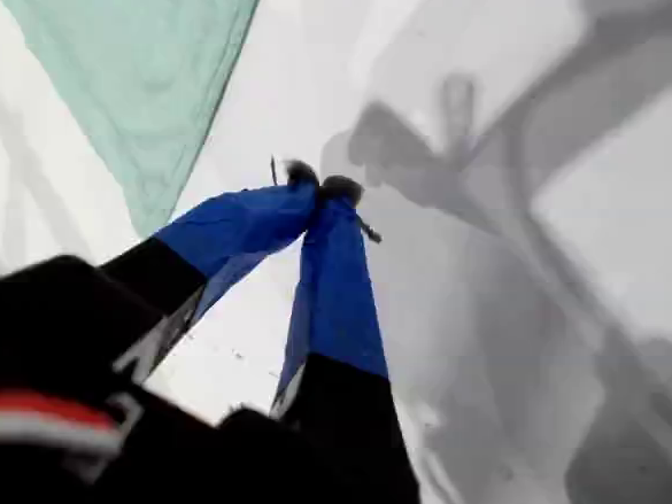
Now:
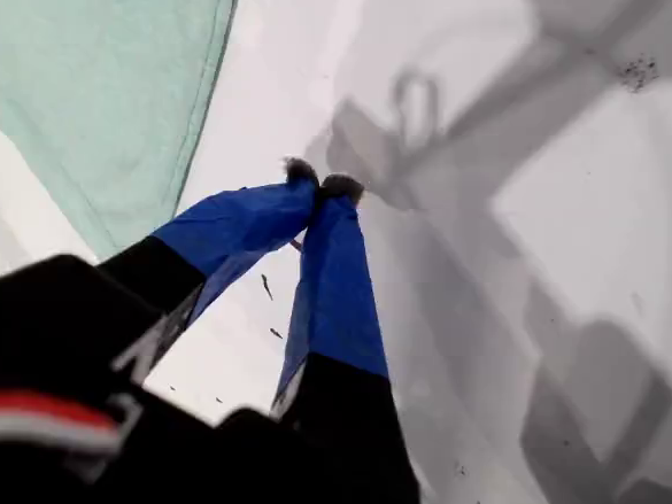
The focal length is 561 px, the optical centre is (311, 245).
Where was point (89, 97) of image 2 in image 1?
[121, 12]
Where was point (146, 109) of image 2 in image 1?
[184, 31]
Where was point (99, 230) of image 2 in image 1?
[124, 157]
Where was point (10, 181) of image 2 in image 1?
[35, 101]
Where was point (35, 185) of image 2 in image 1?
[60, 107]
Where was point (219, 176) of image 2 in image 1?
[261, 115]
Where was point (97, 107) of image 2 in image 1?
[129, 24]
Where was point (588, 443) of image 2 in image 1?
[669, 469]
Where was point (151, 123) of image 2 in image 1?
[188, 47]
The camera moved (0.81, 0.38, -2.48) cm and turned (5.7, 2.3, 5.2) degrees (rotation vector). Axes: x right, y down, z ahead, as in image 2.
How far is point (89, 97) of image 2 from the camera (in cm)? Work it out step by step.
Same point in image 1: (121, 12)
Lens distortion: small
Corrected for the turn = (121, 12) rotated by (-5.7, -2.3, -5.2) degrees = (85, 91)
Parallax in y = 91 − 97 = -6 px, too small to triangulate
Depth by eye ≈ 28.3 cm
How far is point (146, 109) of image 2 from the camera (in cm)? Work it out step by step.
Same point in image 1: (184, 31)
Lens distortion: small
Corrected for the turn = (184, 31) rotated by (-5.7, -2.3, -5.2) degrees = (148, 104)
Parallax in y = 104 − 109 = -5 px, too small to triangulate
Depth by eye ≈ 25.4 cm
